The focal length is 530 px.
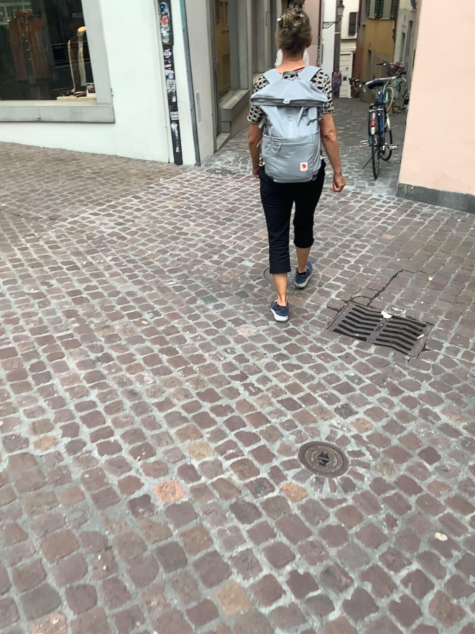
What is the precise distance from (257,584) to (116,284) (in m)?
2.20

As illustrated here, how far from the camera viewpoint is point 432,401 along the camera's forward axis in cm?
249

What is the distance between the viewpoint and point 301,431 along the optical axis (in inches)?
89.2

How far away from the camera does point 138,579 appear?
5.26 feet

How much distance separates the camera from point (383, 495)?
1968mm

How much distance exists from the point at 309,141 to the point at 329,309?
1.06 meters

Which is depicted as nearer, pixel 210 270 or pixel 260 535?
pixel 260 535

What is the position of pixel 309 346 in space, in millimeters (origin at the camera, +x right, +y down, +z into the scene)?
(396, 199, 2861)

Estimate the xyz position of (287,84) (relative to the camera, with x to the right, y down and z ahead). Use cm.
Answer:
(25, -111, 260)

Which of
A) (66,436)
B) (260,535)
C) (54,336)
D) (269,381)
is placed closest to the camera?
(260,535)

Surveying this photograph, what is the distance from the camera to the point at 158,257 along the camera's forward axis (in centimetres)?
379

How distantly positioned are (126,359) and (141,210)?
7.38 ft

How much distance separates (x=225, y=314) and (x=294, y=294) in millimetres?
537

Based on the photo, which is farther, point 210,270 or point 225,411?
point 210,270

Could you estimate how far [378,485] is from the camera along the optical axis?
6.60ft

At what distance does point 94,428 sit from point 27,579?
0.68 meters

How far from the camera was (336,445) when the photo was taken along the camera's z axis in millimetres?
2197

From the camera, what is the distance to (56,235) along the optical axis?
4055 millimetres

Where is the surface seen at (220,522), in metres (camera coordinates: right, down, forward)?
(-0.06, 0.73, 1.81)

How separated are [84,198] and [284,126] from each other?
280 centimetres

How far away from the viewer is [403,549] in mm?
1761

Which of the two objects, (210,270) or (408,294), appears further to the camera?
(210,270)

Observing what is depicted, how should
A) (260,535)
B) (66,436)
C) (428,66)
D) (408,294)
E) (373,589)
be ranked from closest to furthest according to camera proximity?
(373,589) < (260,535) < (66,436) < (408,294) < (428,66)
